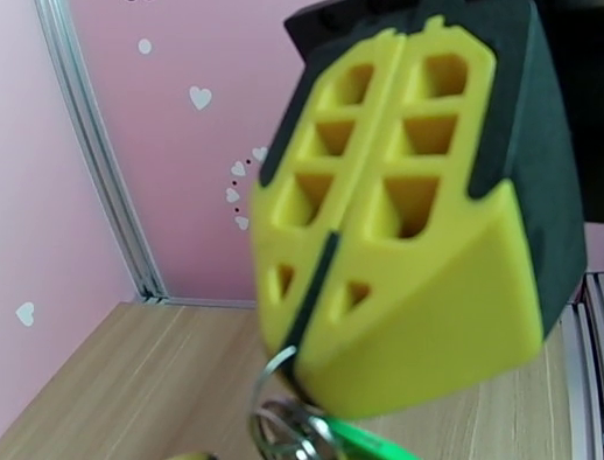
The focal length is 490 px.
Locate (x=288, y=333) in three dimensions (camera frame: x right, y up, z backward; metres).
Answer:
(-0.002, -0.015, -0.070)

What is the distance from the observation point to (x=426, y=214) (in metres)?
0.07

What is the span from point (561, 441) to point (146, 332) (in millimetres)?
591

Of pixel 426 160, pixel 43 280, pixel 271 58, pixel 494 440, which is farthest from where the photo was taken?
pixel 43 280

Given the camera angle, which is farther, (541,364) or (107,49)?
(107,49)

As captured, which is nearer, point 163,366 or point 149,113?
point 163,366

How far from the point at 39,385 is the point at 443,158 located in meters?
0.74

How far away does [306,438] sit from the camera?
7.1 centimetres

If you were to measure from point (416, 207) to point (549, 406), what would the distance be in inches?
18.43

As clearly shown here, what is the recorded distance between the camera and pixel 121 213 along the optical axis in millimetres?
808

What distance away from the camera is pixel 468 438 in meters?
0.43

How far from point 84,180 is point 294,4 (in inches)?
17.81

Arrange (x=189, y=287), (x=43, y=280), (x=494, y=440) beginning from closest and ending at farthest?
(x=494, y=440) < (x=43, y=280) < (x=189, y=287)

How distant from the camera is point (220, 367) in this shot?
61.1 cm

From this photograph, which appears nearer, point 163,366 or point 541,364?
point 541,364

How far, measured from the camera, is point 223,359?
0.62 meters

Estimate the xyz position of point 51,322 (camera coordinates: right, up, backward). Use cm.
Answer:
(-38.5, -14.4, -67.7)

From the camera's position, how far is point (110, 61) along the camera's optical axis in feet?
2.28

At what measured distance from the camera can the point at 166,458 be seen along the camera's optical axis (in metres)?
0.48

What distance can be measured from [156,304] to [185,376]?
0.709 feet

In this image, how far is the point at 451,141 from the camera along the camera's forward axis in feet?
0.23

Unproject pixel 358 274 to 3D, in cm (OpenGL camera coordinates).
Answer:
(0.8, -0.6, -6.7)

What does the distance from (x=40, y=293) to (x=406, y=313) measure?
0.73 metres
